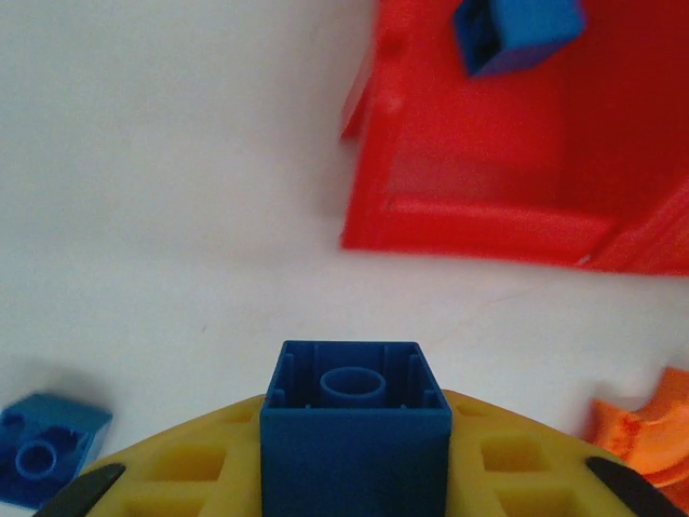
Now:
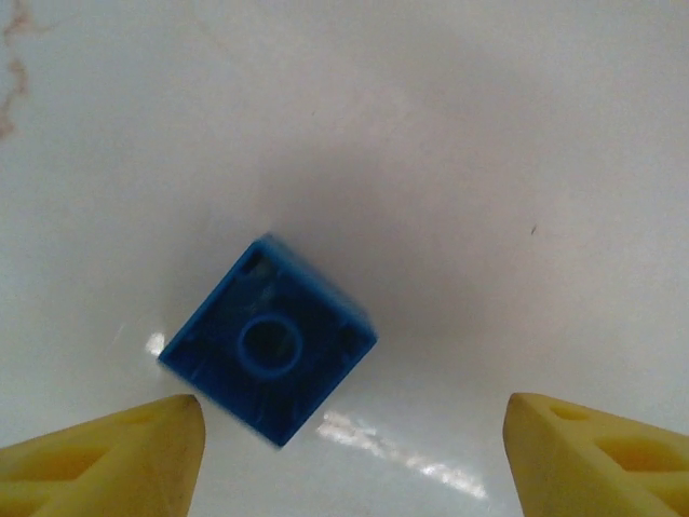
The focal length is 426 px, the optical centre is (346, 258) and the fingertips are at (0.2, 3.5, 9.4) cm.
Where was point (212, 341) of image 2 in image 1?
out of view
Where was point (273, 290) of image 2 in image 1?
[29, 431]
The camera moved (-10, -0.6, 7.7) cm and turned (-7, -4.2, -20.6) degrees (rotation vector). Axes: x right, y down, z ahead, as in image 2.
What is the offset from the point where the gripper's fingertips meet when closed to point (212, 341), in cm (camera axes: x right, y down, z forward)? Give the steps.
Same point in image 1: out of view, so can't triangulate
Estimated depth: about 8.4 cm
Right of the camera = (x - centre x) * depth / focal length = (212 - 346) * 8.4 / 426 = -2.6 cm
Down from the camera = (y - centre y) * depth / focal length = (341 - 258) * 8.4 / 426 = 1.6 cm
From the fingertips = (right, down, depth) - fingertips = (-2.6, 1.6, 8.4) - (0.2, 3.5, 9.4) = (-2.8, -1.9, -1.0) cm
Between the fingers? no
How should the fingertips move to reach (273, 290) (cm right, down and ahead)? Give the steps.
Same point in image 1: (29, 431)
Lens distortion: small
With the camera's turn undone = (29, 431) rotated by (7, 4.2, 20.6) degrees = (53, 261)
Parallax in x = 53 - 273 = -220 px
Pixels from centre = 53 - 346 = -293 px
Depth = (focal length * move right - pixels from centre * move ahead) / parallax = (426 * (-10) - (-293) * 7.7) / (-220) = (-4260 - (-2256.1)) / (-220) = -2003.9 / (-220) = 9.1 cm
Right of the camera = (x - centre x) * depth / focal length = (273 - 346) * 9.1 / 426 = -1.6 cm
Down from the camera = (y - centre y) * depth / focal length = (290 - 258) * 9.1 / 426 = 0.7 cm
From the fingertips = (right, down, depth) - fingertips = (-1.6, 0.7, 9.1) - (0.2, 3.5, 9.4) = (-1.8, -2.8, -0.3) cm
Between the fingers? no
